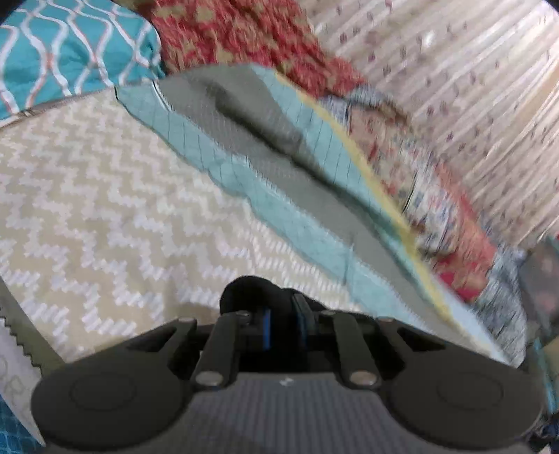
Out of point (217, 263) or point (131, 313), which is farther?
point (217, 263)

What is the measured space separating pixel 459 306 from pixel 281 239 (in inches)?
21.30

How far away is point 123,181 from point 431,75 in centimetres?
117.1

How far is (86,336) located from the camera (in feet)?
0.412

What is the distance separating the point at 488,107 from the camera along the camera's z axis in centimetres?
79.0

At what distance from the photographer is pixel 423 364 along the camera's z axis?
0.193 ft

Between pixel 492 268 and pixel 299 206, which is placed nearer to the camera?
pixel 299 206

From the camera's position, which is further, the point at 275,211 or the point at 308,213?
the point at 308,213

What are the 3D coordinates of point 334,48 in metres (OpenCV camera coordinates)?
(0.209, -0.811, 0.878)

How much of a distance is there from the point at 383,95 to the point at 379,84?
32.3cm

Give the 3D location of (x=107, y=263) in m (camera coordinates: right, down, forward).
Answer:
(-0.140, 0.020, 0.168)

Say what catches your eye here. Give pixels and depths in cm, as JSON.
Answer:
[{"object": "beige zigzag bedspread", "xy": [105, 210], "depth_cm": 19.4}, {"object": "striped curtain", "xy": [472, 87], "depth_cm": 77.2}, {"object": "floral blanket", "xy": [419, 196], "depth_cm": 51.4}]

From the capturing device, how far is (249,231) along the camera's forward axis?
0.294 meters

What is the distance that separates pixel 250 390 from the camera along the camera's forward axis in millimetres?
54

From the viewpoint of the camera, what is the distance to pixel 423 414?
0.041 meters

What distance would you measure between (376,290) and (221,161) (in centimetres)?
30.3

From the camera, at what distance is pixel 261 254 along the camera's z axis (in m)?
0.282

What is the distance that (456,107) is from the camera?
856mm
